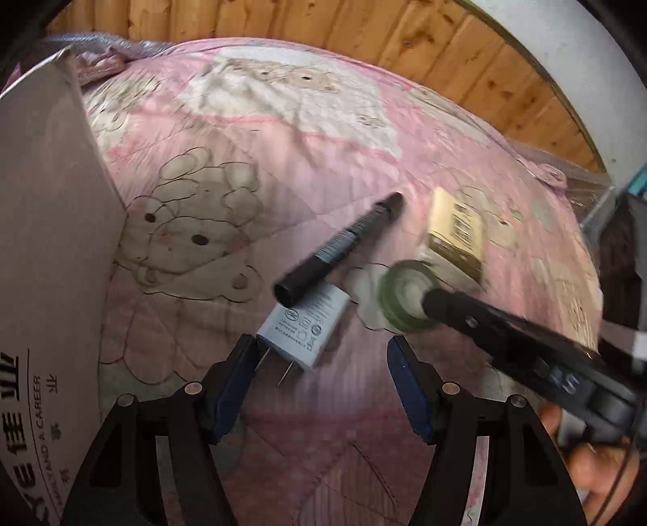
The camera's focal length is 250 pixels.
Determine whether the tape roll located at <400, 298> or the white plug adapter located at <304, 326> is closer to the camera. white plug adapter
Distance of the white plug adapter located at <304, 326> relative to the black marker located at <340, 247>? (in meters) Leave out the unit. 0.043
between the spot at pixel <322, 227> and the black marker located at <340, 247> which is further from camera spot at pixel <322, 227>
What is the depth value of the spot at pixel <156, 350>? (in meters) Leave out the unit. 0.103
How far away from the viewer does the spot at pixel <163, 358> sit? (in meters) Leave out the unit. 0.102
